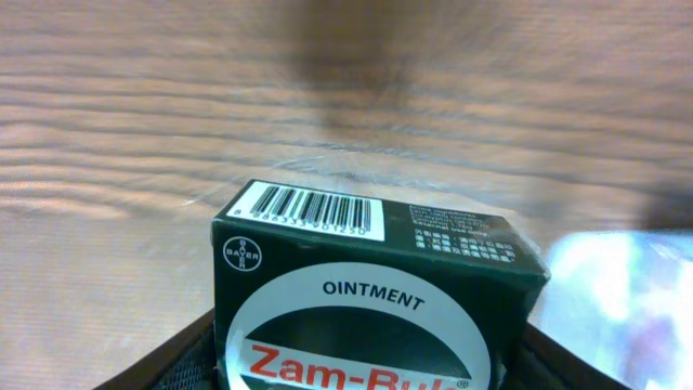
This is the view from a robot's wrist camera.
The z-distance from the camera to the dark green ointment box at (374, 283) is 6.3 cm.
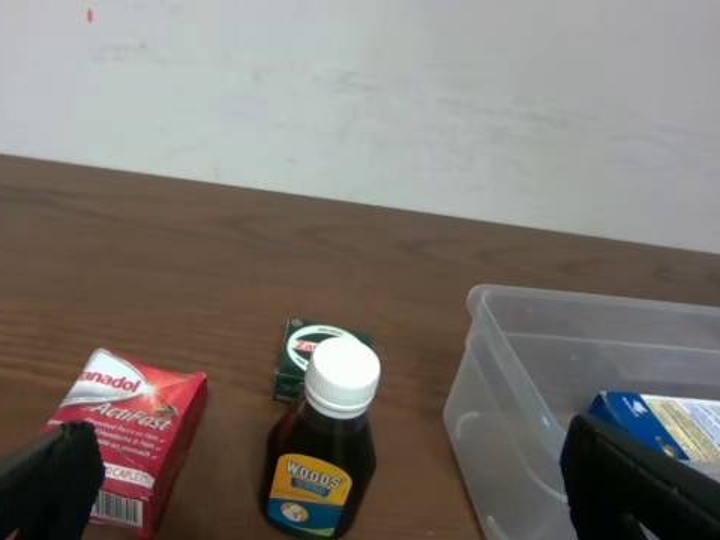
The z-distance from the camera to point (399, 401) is 34.7 cm.
